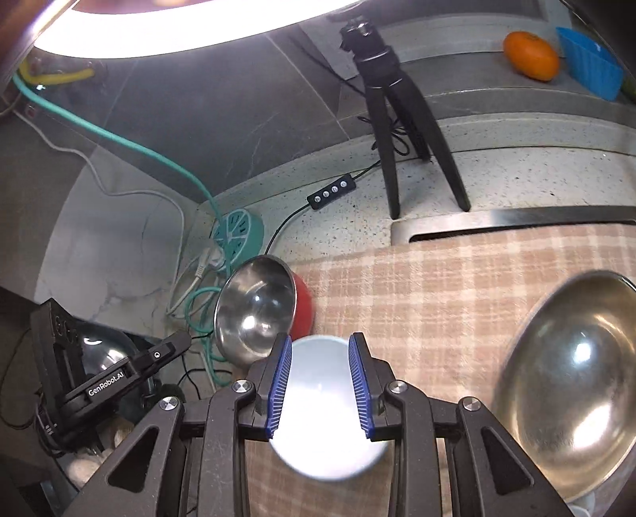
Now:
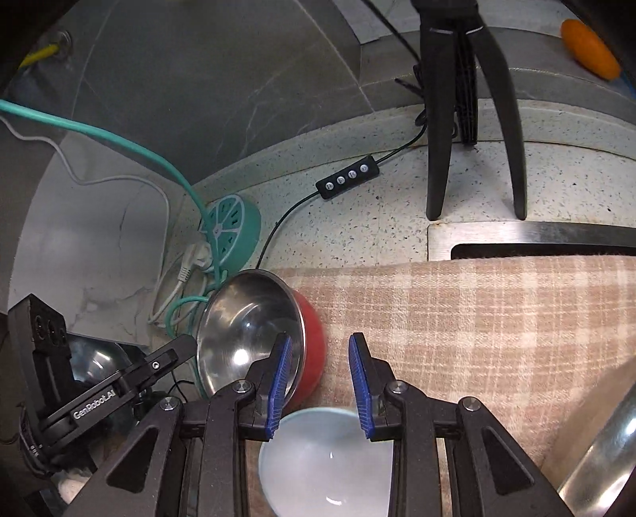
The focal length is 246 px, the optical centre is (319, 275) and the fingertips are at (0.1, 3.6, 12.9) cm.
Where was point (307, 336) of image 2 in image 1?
[299, 305]
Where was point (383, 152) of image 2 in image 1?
[358, 170]
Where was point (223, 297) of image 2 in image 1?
[239, 275]
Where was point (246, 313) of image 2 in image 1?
[256, 289]
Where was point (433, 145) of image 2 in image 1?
[382, 163]
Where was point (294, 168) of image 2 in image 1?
[290, 186]
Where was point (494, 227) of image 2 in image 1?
[442, 219]
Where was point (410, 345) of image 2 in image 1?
[375, 305]
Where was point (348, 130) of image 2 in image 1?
[330, 155]
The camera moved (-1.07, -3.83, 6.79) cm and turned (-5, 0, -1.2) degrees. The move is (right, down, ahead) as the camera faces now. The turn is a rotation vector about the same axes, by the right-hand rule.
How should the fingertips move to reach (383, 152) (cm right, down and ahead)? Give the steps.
Same point in image 1: (358, 170)
Lens distortion: too large to triangulate
Depth ≈ 24.0 cm
Right of the camera ≈ 7.1 cm
Down from the camera ≈ -13.6 cm
Offset = (right, down, depth) - fingertips = (7.1, -13.6, 24.0) - (0.1, 3.6, 12.9) = (7.0, -17.2, 11.1) cm
Would closing now pinch that exact spot? no
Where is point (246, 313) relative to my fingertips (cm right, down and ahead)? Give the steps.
Same point in image 1: (256, 289)
Lens distortion: small
With the camera's turn undone = (256, 289) rotated by (5, 0, 1.2) degrees = (256, 266)
Disparity in y = 266 - 313 = -47 px
Pixels from centre = 266 - 275 = -9 px
Depth = (focal length · move down - pixels from centre · move ahead) / disparity = (246 · (-3.83) - (-9) · 6.79) / (-47) = (-942.18 - (-61.11)) / (-47) = -881.07 / (-47) = 18.7 cm
Right of the camera ≈ -5.7 cm
Down from the camera ≈ 2.9 cm
Offset = (right, down, depth) - fingertips = (-5.7, 2.9, 18.7) - (0.1, 3.6, 12.9) = (-5.8, -0.7, 5.8) cm
Would closing now pinch that exact spot? no
